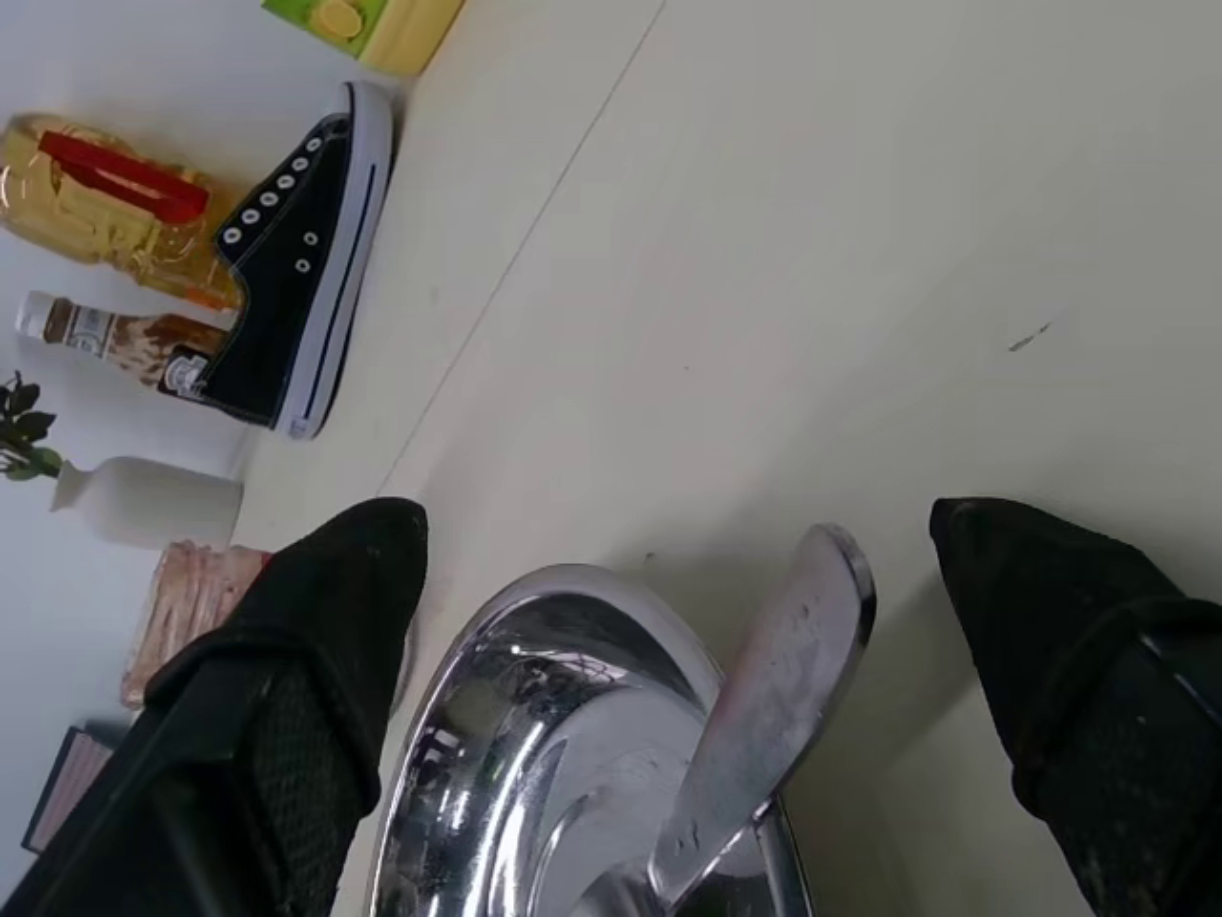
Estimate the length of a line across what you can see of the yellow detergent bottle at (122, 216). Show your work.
Real size ≈ 8.4 cm
Edges: (106, 261), (144, 158)
Size in the image = √((144 - 106)² + (261 - 158)²) = 110 px
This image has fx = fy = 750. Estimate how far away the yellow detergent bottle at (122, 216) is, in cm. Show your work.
Depth = focal length × real size / size in the image = 750 × 8.4 / 110 = 57.3 cm
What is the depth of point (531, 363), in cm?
24.8
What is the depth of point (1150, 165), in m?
0.099
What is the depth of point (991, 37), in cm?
12.6
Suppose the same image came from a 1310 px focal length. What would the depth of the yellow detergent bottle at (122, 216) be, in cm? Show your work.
Depth = focal length × real size / size in the image = 1310 × 8.4 / 110 = 100.0 cm
